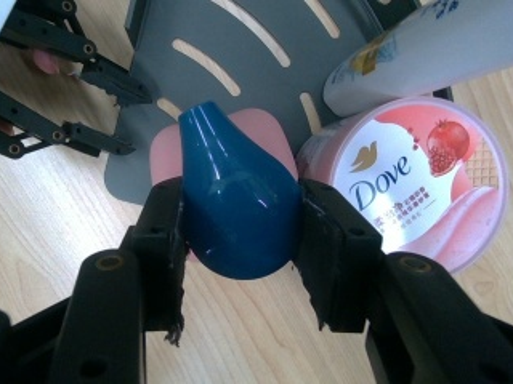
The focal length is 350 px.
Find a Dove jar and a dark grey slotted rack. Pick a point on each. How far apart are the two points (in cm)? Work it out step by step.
Dove jar: pixel (407, 156), depth ≈ 17.5 cm
Dark grey slotted rack: pixel (162, 20), depth ≈ 23.0 cm
Gap in the image plane ≈ 16.2 cm
Depth gap = 23.0 - 17.5 = 5.5 cm
Distance = √(gap in the image plane² + depth gap²) = √(16.2² + 5.5²) = 17.1 cm
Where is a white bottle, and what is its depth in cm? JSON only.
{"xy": [462, 39], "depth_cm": 12.2}
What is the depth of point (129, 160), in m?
0.235
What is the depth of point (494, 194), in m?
0.179
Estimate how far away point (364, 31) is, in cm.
23.6
